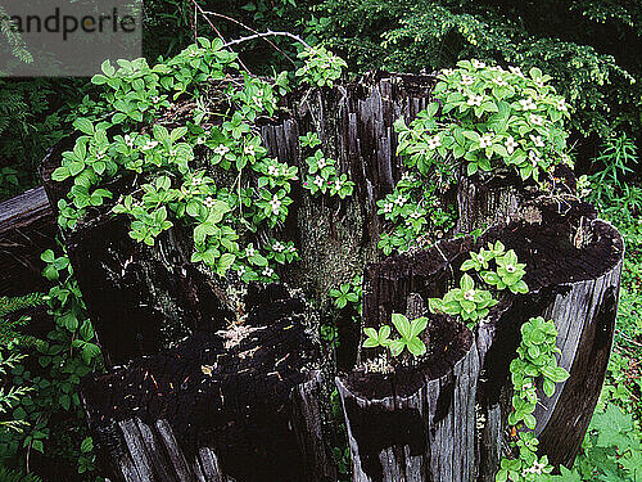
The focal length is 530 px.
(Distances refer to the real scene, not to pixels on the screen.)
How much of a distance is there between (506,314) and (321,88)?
168 centimetres

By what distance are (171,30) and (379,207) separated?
106 inches

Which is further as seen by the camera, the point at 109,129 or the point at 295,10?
the point at 295,10

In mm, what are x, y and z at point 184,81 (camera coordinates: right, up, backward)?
(-693, 808, -2687)

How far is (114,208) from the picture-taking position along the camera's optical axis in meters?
2.10

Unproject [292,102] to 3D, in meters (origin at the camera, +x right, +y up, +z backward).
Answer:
(-0.16, 0.78, -2.97)

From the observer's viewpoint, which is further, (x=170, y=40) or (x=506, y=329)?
(x=170, y=40)

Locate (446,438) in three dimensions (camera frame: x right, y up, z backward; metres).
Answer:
(0.44, -0.70, -1.85)

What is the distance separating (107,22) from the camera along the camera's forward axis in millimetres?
3962

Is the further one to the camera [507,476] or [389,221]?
[389,221]

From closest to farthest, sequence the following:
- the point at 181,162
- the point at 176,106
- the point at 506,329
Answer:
the point at 506,329 < the point at 181,162 < the point at 176,106

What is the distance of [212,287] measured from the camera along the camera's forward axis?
227cm

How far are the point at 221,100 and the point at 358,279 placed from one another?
54.1 inches

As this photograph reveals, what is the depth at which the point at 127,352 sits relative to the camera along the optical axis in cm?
242

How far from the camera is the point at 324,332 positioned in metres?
3.31

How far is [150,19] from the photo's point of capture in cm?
424

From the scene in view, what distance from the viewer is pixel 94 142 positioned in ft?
7.55

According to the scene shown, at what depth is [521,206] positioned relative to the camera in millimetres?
2273

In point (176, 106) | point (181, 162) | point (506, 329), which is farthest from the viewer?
point (176, 106)

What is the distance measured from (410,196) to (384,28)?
2352 mm

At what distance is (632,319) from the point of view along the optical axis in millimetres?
3924

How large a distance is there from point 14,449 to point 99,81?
69.6 inches

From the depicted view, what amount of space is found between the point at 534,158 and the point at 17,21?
10.8 ft
